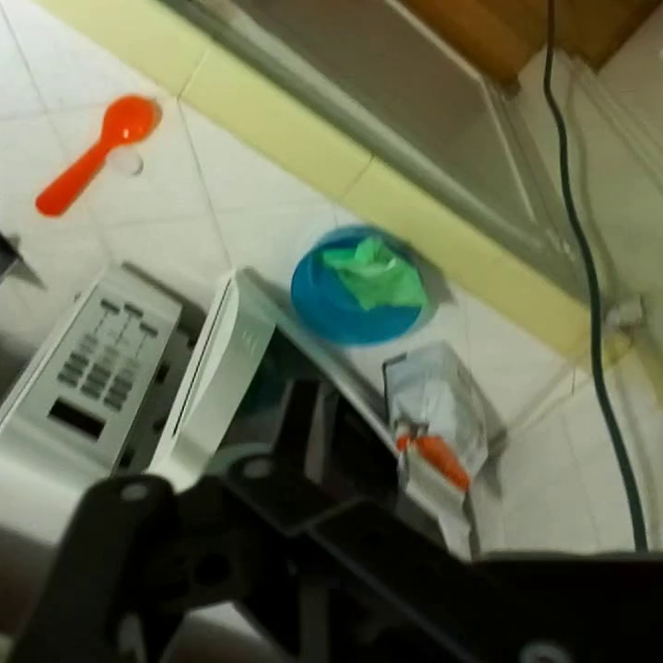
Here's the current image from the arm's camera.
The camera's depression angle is 52 degrees.
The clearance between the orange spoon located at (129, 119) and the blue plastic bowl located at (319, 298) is 6.5in.
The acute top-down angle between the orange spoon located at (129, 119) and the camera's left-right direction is 41 degrees.
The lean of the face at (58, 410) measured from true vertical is 2 degrees.
